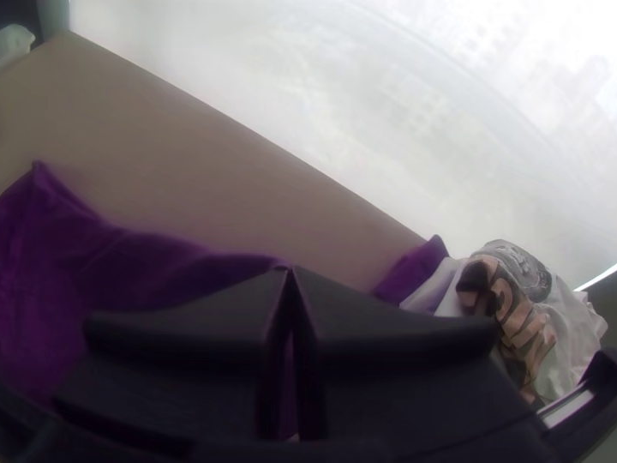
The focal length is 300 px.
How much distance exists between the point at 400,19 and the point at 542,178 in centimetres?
45.4

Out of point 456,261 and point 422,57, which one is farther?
point 422,57

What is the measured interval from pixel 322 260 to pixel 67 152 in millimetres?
421

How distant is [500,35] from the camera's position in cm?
35.5

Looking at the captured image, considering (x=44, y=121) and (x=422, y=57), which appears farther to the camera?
(x=422, y=57)

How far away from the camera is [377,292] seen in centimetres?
35.0

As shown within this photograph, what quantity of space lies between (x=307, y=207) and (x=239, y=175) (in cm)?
10.7

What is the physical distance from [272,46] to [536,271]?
62.8 centimetres

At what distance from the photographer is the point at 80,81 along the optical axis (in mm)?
386

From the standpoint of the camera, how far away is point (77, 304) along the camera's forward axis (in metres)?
0.25

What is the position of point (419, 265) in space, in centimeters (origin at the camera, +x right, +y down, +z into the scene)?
(15.0, 4.8, 37.8)

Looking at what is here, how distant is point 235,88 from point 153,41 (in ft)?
1.01

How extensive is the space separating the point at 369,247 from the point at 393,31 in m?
0.40

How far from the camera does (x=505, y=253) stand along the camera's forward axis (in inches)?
11.09

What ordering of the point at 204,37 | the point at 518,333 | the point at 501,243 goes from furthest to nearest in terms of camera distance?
the point at 204,37
the point at 501,243
the point at 518,333

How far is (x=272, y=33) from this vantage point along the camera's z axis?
517mm

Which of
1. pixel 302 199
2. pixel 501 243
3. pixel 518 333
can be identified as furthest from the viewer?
pixel 302 199

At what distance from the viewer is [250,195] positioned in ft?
1.31

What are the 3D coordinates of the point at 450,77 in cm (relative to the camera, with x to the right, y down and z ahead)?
(27.7, -28.3, 45.9)

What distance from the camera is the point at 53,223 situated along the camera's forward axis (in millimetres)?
267

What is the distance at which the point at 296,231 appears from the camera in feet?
1.30

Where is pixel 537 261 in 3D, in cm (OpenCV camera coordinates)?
(29.6, 4.9, 29.5)

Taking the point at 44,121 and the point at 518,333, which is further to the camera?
the point at 44,121
